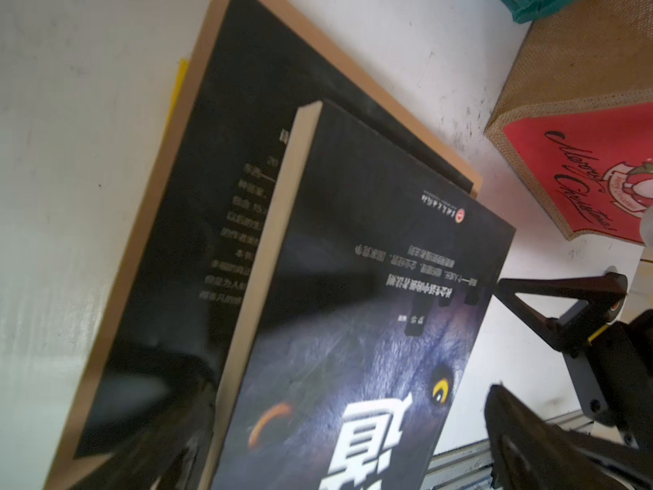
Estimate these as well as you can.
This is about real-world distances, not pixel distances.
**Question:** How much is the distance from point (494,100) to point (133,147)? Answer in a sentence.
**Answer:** The real-world distance between point (494,100) and point (133,147) is approximately 0.306 m.

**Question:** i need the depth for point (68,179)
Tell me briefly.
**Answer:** Along the camera's viewing axis, point (68,179) is 0.153 m out.

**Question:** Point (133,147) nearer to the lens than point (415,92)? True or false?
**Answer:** True.

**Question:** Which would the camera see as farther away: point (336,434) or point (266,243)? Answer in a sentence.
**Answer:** Of point (336,434) and point (266,243), the more distant from the viewpoint is point (336,434).

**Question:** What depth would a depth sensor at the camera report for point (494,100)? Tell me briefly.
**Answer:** The image puts point (494,100) at a depth of 0.261 m.

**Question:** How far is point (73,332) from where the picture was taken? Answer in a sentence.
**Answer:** From the look of it, point (73,332) is 0.166 m from the camera.

